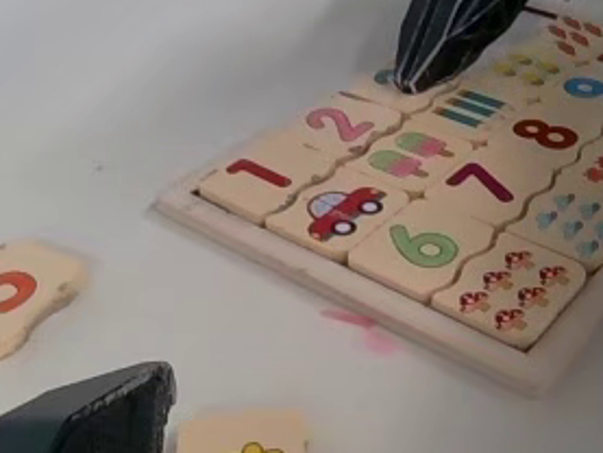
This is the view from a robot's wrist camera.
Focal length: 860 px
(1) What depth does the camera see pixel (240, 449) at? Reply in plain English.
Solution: 18.8 cm from the camera.
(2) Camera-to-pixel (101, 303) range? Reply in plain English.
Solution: Roughly 24.1 cm from the viewpoint.
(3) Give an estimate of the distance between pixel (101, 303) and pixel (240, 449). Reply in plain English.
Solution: 7.2 cm
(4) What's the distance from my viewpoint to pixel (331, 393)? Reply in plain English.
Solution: Roughly 20.7 cm from the viewpoint.
